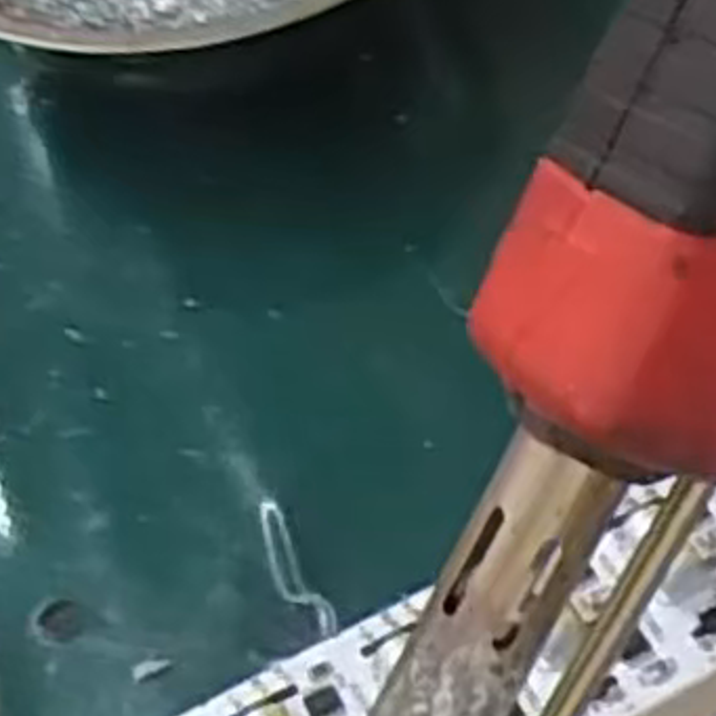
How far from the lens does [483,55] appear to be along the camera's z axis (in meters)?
0.331

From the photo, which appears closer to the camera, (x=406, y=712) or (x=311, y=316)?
(x=406, y=712)

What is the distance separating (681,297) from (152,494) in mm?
148

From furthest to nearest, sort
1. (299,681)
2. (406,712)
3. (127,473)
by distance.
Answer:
(127,473) > (299,681) > (406,712)

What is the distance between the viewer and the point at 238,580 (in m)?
0.245

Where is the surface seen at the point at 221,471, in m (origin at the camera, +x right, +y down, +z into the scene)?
(-0.024, 0.020, 0.259)

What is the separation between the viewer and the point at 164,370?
278 millimetres

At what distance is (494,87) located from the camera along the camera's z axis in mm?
330

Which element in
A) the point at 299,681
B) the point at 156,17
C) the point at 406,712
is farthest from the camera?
the point at 156,17

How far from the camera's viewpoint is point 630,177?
5.26 inches

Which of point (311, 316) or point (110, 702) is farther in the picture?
point (311, 316)

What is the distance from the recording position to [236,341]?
0.280m

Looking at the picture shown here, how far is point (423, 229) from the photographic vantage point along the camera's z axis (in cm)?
29.9

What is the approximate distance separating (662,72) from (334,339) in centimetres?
15.1

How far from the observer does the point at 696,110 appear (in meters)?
0.130

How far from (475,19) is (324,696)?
0.578 ft

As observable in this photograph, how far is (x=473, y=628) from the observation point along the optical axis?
0.150 meters

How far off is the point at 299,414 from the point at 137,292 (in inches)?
1.82

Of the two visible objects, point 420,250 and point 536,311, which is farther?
point 420,250

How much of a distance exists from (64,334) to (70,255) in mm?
21

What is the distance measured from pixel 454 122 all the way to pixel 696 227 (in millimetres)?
195

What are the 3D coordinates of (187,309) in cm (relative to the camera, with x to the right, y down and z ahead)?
(-3.3, -1.0, 28.6)

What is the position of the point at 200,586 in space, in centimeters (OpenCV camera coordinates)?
(-2.6, 3.8, 24.5)
